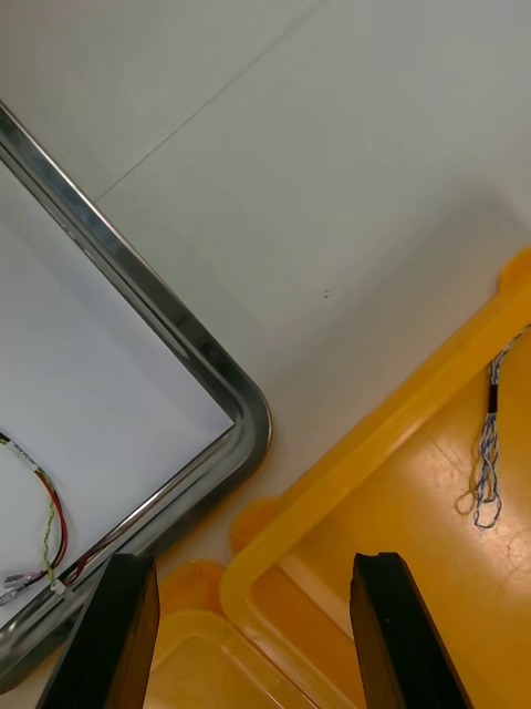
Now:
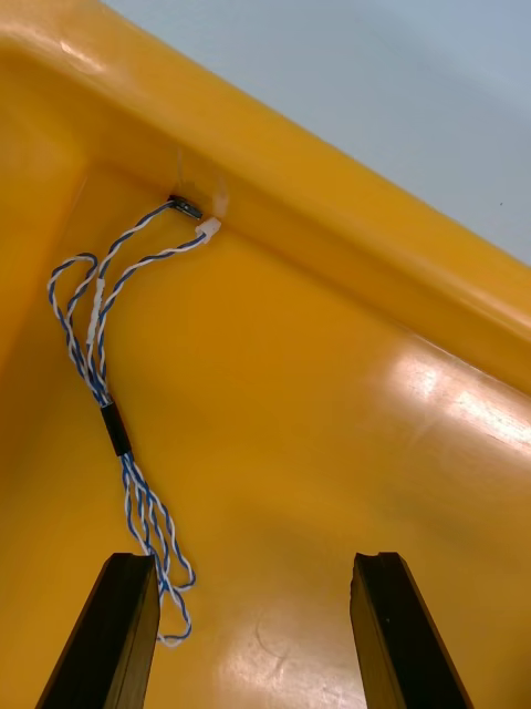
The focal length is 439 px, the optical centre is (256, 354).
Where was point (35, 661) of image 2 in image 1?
[386, 520]
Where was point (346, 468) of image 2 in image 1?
out of view
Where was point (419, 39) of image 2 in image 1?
out of view
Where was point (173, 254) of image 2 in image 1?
out of view
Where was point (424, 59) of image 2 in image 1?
out of view
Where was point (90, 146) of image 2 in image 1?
out of view
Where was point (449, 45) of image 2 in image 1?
out of view
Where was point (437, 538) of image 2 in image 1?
out of view
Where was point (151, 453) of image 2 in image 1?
[500, 419]
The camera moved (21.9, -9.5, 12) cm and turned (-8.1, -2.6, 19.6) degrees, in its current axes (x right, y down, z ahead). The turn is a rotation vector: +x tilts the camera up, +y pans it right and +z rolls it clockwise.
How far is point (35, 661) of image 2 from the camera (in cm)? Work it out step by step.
In image 1: (386, 520)
Lens distortion: too large to triangulate
Depth ~ 18.0 cm
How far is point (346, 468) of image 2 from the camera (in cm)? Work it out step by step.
In image 1: out of view, so can't triangulate
Depth ~ 17.6 cm
